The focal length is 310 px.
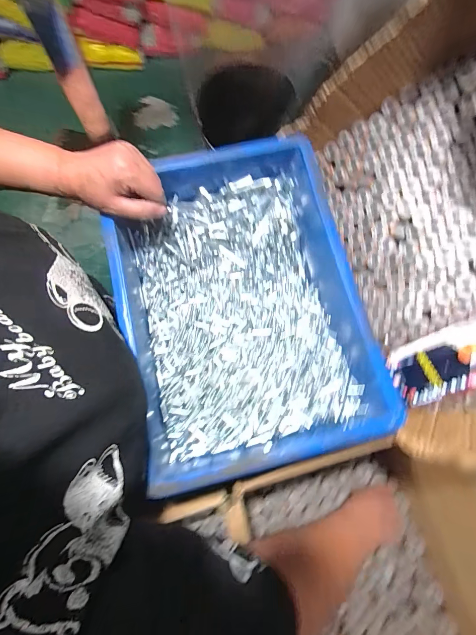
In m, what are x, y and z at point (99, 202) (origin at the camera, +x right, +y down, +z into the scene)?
(-0.165, -0.137, 0.367)

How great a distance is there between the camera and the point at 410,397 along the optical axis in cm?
41.5

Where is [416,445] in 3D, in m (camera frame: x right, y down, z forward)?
(0.209, 0.150, 0.360)

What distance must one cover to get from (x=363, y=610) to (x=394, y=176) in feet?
2.41

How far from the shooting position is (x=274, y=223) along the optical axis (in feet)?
1.59

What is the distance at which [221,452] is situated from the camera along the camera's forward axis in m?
0.39

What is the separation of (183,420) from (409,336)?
1.082 feet

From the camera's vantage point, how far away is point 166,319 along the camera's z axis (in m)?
0.44

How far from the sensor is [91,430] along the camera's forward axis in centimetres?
23.4

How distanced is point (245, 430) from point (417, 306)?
294 mm

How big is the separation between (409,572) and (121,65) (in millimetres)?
2372

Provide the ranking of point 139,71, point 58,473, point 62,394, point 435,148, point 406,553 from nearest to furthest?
point 58,473, point 62,394, point 435,148, point 406,553, point 139,71

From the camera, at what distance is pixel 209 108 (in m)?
0.81

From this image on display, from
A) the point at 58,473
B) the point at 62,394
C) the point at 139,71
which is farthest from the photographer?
the point at 139,71

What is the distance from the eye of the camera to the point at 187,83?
70.84 inches

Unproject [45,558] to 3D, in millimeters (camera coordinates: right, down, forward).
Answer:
(-110, 137, 176)

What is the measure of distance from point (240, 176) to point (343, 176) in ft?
0.54

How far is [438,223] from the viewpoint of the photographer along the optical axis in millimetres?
417

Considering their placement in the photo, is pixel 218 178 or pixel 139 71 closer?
pixel 218 178

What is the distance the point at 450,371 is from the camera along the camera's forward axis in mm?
392

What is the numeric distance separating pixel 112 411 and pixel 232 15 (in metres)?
2.10

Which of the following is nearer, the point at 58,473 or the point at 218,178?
the point at 58,473

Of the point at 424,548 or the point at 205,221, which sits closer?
the point at 205,221
